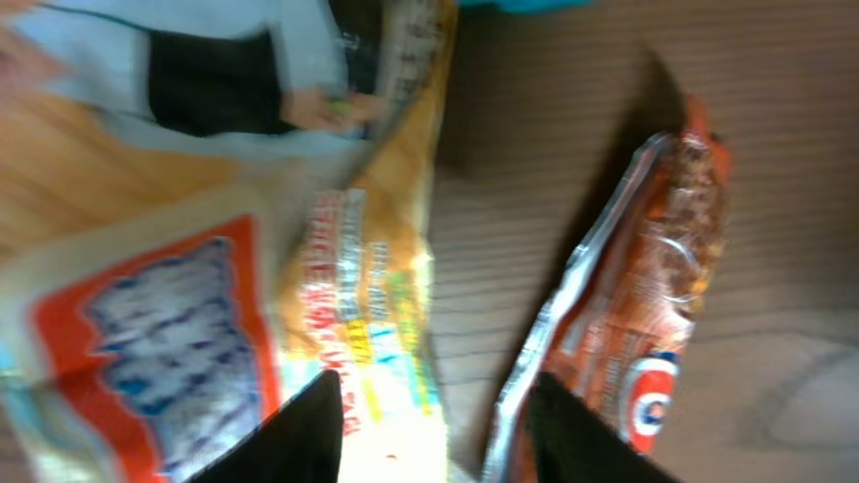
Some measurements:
* **the packet at pixel (607, 341) horizontal offset from tool tip:** 5.9 centimeters right
* **forward gap from the fingertips along the tool axis to the packet at pixel (607, 341):** 4.4 centimeters
